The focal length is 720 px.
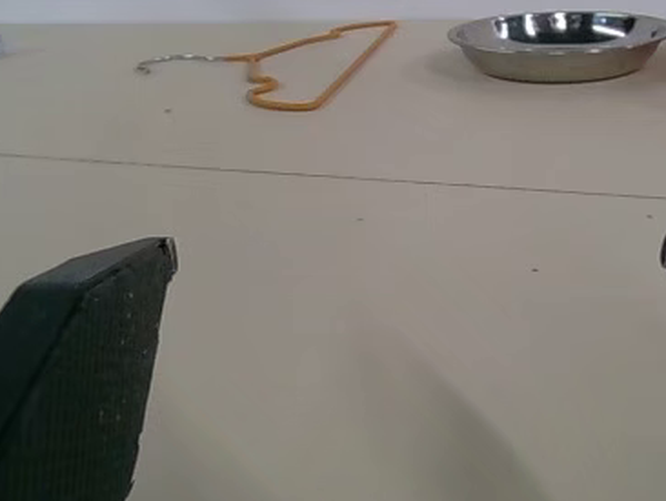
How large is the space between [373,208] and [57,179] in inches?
6.80

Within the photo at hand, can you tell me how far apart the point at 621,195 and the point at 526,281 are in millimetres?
85

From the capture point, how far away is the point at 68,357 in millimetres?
71

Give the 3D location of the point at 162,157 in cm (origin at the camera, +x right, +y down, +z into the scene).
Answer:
(-9.0, -5.0, 38.9)

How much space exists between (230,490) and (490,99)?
33.5cm

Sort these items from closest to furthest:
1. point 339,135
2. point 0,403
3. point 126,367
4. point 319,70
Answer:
point 0,403 < point 126,367 < point 339,135 < point 319,70

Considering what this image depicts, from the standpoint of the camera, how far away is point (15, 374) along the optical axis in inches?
2.59

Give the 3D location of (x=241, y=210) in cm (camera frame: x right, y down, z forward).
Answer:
(-4.0, -1.8, 31.8)

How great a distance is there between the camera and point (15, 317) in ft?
0.23

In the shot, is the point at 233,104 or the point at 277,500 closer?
the point at 277,500

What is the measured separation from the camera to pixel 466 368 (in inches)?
7.50

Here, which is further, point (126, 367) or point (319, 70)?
point (319, 70)

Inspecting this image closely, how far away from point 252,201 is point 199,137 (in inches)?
4.21

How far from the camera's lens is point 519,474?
0.501 feet

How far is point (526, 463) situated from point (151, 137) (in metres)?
0.32

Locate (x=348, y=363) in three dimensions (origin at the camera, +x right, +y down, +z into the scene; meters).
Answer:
(0.004, 0.031, 0.200)

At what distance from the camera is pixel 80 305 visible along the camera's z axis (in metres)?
0.07

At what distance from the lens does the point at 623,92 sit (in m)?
0.42

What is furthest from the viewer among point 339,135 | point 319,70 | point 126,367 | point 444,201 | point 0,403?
point 319,70

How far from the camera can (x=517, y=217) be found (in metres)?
0.28

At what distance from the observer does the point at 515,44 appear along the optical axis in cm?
50.8

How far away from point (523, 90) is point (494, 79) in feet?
0.11

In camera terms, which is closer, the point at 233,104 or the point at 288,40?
the point at 233,104
